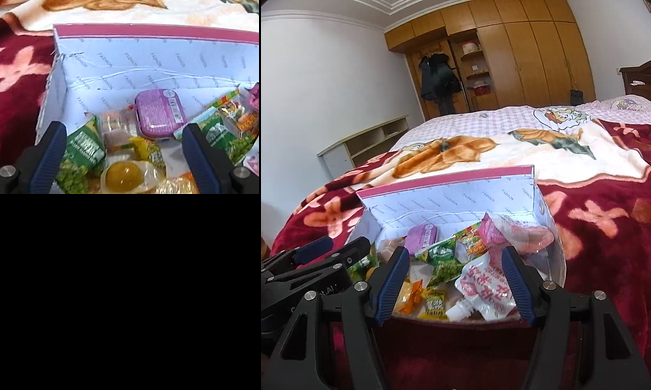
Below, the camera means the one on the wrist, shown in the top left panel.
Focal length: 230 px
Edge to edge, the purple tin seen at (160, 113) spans 4.9 cm.
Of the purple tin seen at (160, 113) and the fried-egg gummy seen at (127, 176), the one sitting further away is the purple tin.
